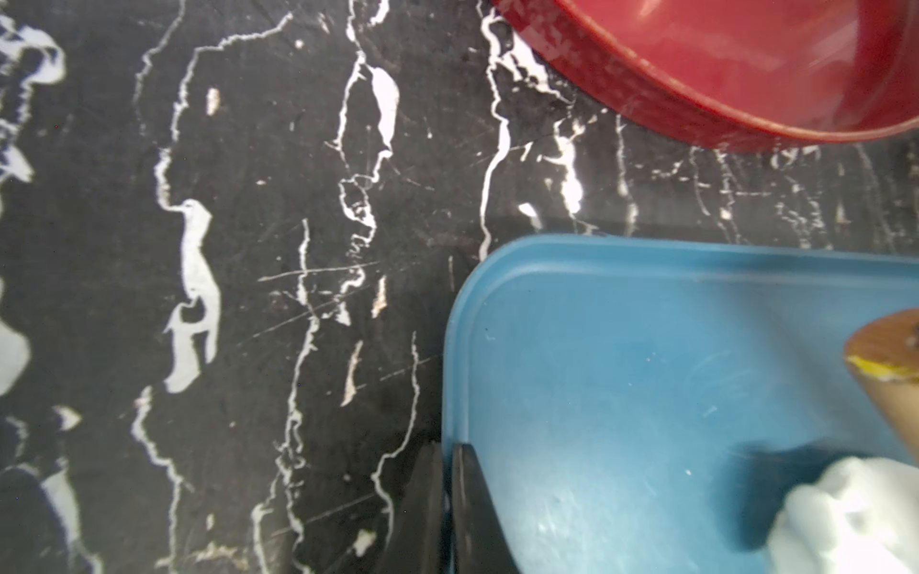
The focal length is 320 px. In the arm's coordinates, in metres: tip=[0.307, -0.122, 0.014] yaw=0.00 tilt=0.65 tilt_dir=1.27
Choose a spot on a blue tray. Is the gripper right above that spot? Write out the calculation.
Blue tray: pixel (646, 348)
Spot straight below the gripper: (445, 453)
Gap right in the picture ≈ 0.069 m
Gap up in the picture ≈ 0.030 m
Picture right, in the arm's axes = (cos(yaw), sin(yaw)) = (cos(0.00), sin(0.00)) = (1.000, 0.000)
Picture up, in the arm's axes = (-sin(yaw), cos(yaw)) = (0.000, 1.000)
Move = gap right × picture right + gap up × picture up = 0.069 × (1.000, 0.000) + 0.030 × (0.000, 1.000) = (0.069, 0.030) m
Goal = tip + move = (0.307, -0.122) + (0.069, 0.030) = (0.376, -0.092) m
Length of the move = √(0.069² + 0.030²) = 0.075 m
Lined up (within 0.02 m)? 0.075 ≥ 0.02, so no
